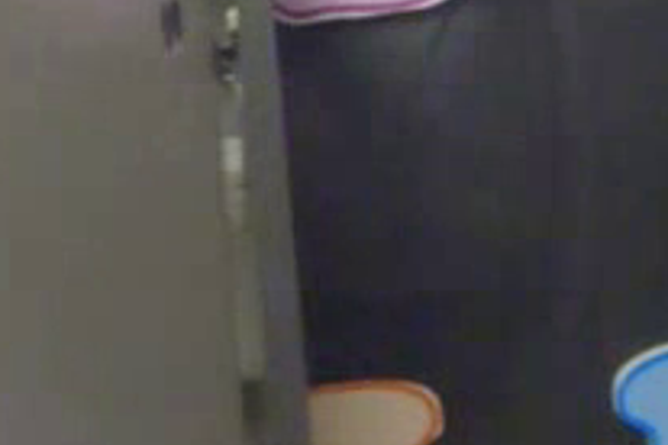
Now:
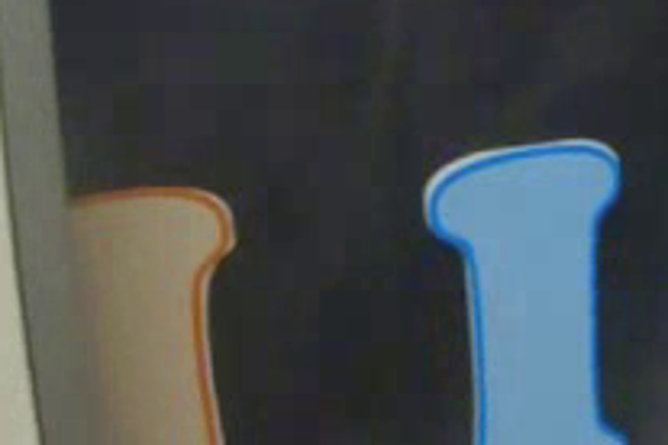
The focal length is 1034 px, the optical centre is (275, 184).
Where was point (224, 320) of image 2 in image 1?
out of view
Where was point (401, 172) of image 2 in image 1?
[594, 365]
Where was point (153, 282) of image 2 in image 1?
out of view
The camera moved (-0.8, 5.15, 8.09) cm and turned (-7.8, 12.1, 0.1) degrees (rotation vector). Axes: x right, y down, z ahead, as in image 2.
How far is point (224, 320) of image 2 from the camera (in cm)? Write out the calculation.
Same point in image 1: out of view, so can't triangulate
Estimated depth ≈ 63.6 cm
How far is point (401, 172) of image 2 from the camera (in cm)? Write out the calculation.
Same point in image 1: (594, 365)
Lens distortion: too large to triangulate
Estimated depth ≈ 66.1 cm
